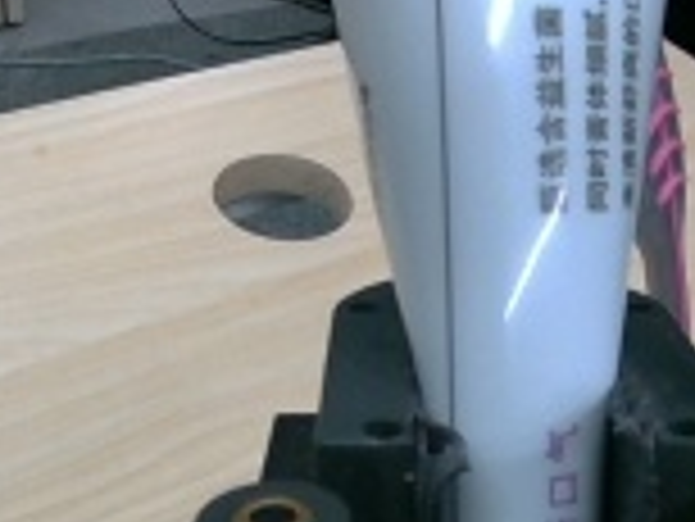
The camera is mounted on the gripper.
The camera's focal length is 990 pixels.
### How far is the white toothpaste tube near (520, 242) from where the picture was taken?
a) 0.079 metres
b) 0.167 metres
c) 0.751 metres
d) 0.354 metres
a

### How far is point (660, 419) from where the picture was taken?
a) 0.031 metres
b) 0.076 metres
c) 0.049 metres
b

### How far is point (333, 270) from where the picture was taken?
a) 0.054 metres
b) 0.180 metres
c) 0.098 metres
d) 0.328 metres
d

